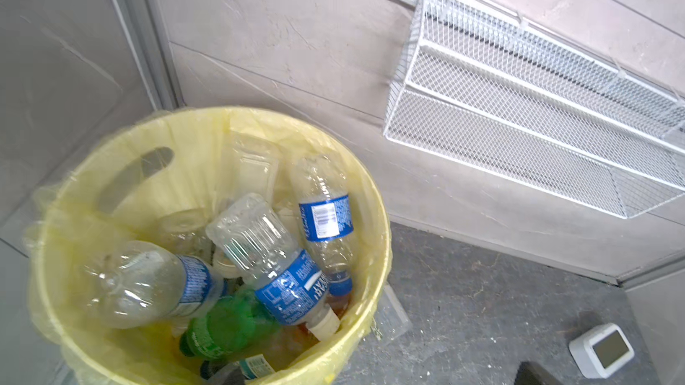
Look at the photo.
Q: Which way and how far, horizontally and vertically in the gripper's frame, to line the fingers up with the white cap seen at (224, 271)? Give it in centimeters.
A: left by 18.7 centimeters, down by 11.5 centimeters
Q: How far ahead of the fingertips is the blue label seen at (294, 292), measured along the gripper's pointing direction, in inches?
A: 6.0 inches
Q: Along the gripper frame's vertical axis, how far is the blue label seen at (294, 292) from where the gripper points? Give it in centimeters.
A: down by 8.9 centimeters
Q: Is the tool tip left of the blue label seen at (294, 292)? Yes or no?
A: no
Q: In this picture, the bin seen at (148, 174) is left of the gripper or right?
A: left
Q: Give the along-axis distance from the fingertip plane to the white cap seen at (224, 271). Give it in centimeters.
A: 22.0 centimeters
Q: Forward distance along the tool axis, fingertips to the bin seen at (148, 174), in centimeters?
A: 21.5 centimeters
